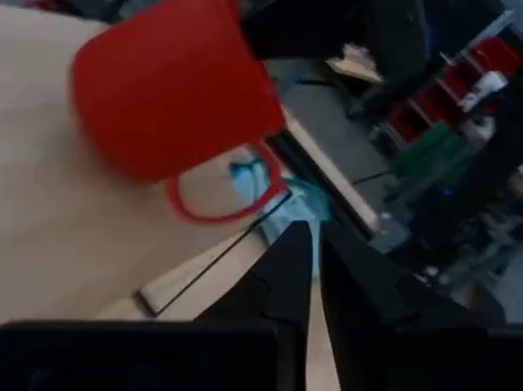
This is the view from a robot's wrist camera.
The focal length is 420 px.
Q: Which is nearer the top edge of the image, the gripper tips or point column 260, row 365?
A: The gripper tips are nearer the top of the image than point column 260, row 365.
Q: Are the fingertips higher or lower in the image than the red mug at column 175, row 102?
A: The fingertips are lower in the image.
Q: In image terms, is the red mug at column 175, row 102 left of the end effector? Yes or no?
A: yes
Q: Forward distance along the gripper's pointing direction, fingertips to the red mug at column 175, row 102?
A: Around 9.2 cm to go.
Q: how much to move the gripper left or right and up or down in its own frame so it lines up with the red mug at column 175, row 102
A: It's 5.9 cm to the left and 2.1 cm up in the gripper's frame.
